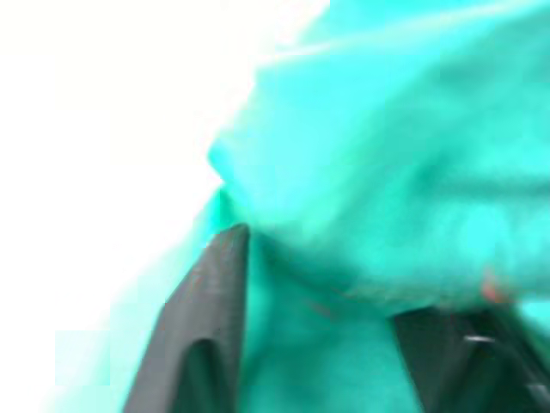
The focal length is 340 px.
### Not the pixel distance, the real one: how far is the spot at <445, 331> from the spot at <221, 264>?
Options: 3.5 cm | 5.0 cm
5.0 cm

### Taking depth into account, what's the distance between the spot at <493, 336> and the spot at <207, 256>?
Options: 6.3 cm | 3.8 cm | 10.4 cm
6.3 cm

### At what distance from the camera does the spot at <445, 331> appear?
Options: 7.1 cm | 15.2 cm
7.1 cm

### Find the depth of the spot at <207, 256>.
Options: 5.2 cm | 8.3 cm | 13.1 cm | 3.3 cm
8.3 cm

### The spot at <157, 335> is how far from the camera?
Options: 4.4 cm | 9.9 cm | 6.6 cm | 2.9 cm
6.6 cm

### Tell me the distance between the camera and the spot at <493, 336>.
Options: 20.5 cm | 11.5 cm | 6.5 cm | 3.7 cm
6.5 cm

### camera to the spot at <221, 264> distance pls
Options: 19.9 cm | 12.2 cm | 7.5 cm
7.5 cm

